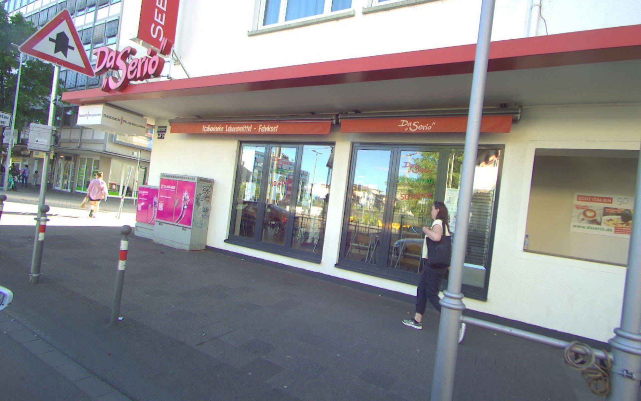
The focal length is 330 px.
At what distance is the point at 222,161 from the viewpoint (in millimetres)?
8165

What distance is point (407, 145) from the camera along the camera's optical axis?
5.96m

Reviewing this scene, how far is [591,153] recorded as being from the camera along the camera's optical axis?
15.8 feet

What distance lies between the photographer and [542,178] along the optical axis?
259 inches

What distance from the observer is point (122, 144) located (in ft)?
81.3

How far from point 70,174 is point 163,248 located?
83.4 feet

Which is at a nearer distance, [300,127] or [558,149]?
[558,149]

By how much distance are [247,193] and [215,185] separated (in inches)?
39.3

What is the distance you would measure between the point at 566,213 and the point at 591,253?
0.81 m

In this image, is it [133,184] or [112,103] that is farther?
[133,184]

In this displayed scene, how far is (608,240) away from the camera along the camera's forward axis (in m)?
6.04

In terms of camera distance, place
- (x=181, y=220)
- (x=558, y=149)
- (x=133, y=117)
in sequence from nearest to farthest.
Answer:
(x=558, y=149) → (x=181, y=220) → (x=133, y=117)

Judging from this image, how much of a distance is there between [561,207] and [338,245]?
4.39 metres

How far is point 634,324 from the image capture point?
4.33m

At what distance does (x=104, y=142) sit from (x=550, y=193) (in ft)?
91.0

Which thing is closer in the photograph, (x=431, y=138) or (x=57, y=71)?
(x=57, y=71)

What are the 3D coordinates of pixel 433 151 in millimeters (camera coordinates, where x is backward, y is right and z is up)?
(-5739, 1935, 974)

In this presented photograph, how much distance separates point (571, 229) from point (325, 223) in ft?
16.4

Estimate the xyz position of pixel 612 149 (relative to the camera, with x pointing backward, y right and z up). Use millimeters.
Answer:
(-4507, 3980, 784)

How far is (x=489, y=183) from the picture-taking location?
542 cm

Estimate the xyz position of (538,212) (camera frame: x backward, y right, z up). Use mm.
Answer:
(-6599, 4334, -64)

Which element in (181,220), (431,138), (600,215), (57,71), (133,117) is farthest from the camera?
(133,117)

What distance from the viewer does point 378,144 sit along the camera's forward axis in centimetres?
632
